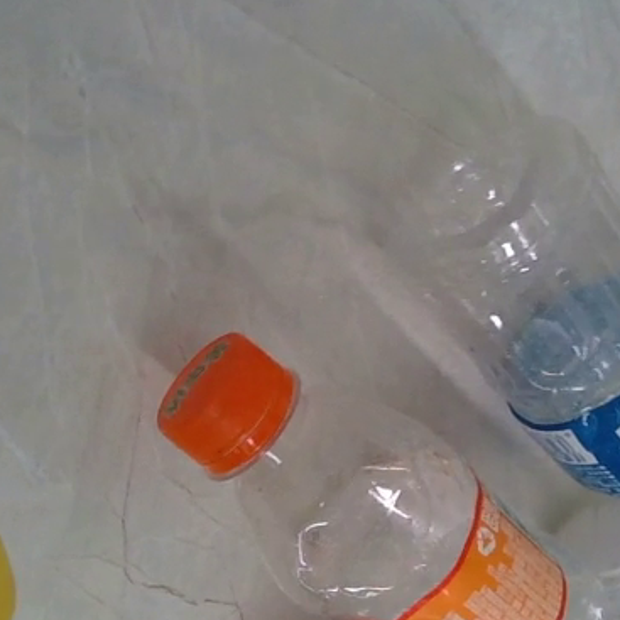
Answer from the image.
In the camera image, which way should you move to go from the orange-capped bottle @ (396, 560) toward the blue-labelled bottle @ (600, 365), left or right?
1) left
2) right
2
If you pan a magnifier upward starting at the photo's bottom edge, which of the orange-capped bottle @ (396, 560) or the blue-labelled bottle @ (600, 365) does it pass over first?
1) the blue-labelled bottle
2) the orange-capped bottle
2
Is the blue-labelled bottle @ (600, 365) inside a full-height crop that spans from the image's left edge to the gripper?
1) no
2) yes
1
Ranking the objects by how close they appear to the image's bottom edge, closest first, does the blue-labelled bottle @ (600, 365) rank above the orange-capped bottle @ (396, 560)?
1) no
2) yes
1
